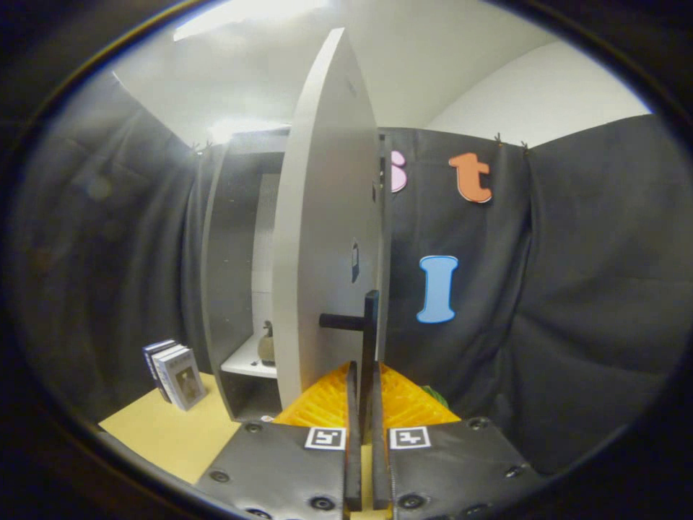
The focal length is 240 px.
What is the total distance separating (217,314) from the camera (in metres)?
0.439

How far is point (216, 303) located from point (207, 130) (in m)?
2.107

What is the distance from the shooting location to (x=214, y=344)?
1.320 ft

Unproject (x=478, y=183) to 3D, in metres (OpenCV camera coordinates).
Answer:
(0.498, -0.343, 0.763)

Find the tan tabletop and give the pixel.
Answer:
(166, 433)

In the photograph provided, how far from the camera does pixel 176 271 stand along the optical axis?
0.873 meters

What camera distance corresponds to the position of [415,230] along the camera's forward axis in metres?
0.826

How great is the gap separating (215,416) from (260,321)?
0.417 metres

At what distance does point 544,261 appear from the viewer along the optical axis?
0.648 meters

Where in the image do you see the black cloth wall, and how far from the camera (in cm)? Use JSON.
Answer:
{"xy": [549, 289], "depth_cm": 60.6}

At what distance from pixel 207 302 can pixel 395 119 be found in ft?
7.559

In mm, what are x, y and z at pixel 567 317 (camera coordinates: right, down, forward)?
(727, 211, 502)

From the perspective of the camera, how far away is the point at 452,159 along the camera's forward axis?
0.786 metres

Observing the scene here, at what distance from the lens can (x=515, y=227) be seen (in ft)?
2.364

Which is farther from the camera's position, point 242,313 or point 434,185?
point 434,185

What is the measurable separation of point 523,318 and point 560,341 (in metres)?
0.211

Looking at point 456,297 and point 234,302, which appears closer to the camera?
point 234,302

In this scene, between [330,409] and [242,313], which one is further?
[242,313]

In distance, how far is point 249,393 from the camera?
539 millimetres
